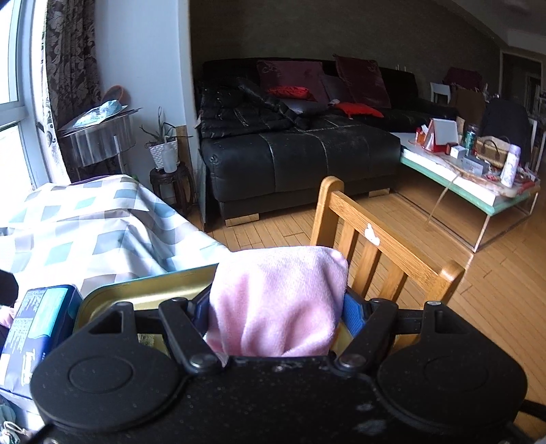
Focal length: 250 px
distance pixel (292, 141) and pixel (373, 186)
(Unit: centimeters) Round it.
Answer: 53 cm.
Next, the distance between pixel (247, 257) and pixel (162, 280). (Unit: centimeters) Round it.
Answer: 20 cm.
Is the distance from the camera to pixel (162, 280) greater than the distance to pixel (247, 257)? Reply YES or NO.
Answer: YES.
